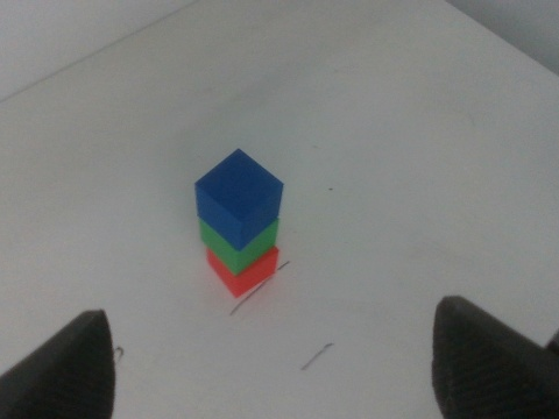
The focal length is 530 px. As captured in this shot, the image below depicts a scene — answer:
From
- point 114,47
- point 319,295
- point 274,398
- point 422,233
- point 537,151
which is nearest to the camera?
point 274,398

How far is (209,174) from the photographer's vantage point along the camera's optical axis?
40.5 cm

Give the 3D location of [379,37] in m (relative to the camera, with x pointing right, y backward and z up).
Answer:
(0.137, -0.734, 0.237)

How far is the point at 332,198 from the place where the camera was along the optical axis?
0.587 m

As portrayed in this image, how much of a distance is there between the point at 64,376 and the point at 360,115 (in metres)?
0.597

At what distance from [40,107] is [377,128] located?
41.1 cm

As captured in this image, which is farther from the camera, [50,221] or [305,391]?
[50,221]

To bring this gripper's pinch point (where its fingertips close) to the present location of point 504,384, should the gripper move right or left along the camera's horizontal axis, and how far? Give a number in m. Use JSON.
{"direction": "right", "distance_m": 0.037}

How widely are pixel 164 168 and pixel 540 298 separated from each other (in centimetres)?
41.9

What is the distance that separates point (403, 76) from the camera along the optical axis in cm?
69.5

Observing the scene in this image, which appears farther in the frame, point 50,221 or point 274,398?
point 50,221

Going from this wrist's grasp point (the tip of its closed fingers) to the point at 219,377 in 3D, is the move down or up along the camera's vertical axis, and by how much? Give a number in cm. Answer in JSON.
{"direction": "down", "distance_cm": 12.4}

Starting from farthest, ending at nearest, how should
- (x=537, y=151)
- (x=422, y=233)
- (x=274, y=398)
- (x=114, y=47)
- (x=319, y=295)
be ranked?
(x=114, y=47) → (x=537, y=151) → (x=422, y=233) → (x=319, y=295) → (x=274, y=398)

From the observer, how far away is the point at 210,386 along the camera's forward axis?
47.2cm

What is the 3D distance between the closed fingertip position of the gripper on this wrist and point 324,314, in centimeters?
40.4

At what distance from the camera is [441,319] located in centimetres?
11.2

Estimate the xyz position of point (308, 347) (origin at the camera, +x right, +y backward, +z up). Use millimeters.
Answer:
(27, -496, -130)

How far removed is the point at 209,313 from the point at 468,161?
1.146 ft

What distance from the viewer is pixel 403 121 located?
2.144ft

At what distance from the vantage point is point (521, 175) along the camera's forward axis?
617 mm

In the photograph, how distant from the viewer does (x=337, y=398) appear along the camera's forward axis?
0.473m

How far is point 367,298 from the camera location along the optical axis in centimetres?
52.5

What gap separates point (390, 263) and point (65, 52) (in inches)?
18.30

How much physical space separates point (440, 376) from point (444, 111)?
598 mm

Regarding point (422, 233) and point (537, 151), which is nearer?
point (422, 233)

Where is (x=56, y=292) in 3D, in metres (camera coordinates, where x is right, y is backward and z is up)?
(-0.219, -0.513, -0.082)

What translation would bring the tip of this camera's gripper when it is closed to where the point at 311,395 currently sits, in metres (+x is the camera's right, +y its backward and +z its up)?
(0.028, -0.355, -0.137)
